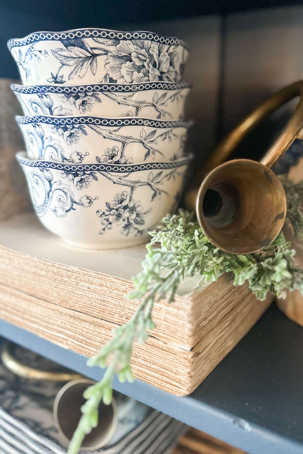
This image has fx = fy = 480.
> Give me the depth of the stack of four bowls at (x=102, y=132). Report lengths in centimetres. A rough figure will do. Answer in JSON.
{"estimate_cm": 40}
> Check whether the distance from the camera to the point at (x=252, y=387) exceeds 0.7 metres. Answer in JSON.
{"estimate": false}
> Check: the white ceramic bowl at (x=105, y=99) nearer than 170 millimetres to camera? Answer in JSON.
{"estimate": false}
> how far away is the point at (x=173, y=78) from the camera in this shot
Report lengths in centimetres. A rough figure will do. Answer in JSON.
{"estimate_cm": 43}
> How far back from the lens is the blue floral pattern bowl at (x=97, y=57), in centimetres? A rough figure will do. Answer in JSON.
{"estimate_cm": 38}
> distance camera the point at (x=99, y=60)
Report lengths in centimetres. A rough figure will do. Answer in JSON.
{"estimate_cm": 38}
